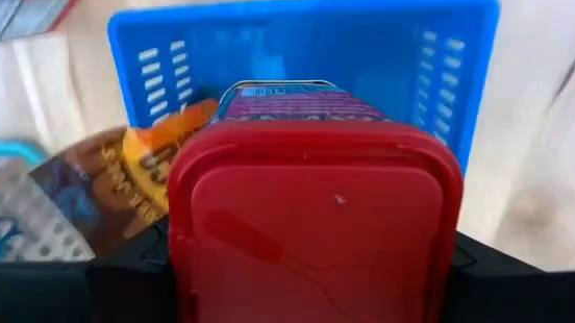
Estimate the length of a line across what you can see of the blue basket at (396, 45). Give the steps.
Actual size ≈ 15.2 cm
Edge pixels: (109, 32), (484, 81)
Size in the image = √((484 − 109)² + (81 − 32)²) = 378 px
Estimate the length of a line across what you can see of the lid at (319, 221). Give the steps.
Actual size ≈ 4.6 cm
Edge pixels: (171, 221), (455, 221)
Size in the image = 455 − 171 = 284 px
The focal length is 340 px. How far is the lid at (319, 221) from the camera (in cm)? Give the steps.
Depth = focal length × actual size ÷ size in the image = 340 × 4.6 ÷ 284 = 5.5 cm
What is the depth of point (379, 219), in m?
0.053
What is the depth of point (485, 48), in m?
0.118
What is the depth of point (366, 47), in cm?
17.9
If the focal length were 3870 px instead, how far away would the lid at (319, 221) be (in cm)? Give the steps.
Depth = focal length × actual size ÷ size in the image = 3870 × 4.6 ÷ 284 = 62.7 cm
